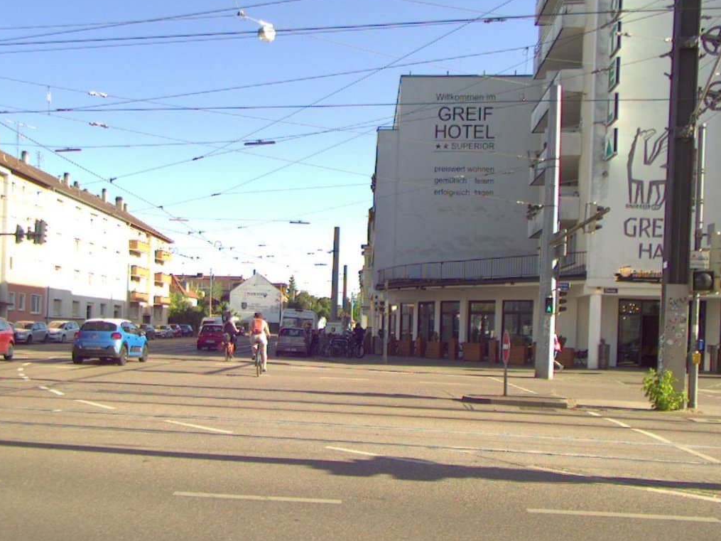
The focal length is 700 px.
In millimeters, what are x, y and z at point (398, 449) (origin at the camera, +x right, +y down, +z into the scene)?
(399, 1886, 7650)

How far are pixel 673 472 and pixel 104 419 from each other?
6.61m

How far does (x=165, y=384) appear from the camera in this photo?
13238 mm

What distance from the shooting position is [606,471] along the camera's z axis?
7.10 metres

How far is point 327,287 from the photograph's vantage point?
140 ft

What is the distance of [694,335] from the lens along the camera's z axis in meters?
33.5

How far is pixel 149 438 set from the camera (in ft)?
25.0

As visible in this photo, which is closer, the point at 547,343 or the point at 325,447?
the point at 325,447

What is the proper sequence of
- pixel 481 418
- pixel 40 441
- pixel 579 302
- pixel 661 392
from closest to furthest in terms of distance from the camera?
1. pixel 40 441
2. pixel 481 418
3. pixel 661 392
4. pixel 579 302

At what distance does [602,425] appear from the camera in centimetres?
1061

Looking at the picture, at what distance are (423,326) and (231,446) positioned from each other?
113 feet

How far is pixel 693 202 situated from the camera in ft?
101

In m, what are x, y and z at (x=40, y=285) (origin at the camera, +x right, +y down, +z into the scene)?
(-26.31, 1.11, 54.80)

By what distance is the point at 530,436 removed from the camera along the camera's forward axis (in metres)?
9.18

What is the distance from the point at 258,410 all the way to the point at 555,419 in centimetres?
453

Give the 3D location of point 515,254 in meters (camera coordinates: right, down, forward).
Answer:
(8.89, -0.80, 42.67)

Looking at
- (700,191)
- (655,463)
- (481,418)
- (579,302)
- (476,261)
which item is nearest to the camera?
(655,463)

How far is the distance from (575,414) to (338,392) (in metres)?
4.25

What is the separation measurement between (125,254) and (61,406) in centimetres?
6349

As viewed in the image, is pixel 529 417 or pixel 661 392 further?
pixel 661 392

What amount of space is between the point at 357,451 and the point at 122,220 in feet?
237

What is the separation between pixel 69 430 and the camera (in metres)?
7.80

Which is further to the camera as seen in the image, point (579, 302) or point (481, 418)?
point (579, 302)
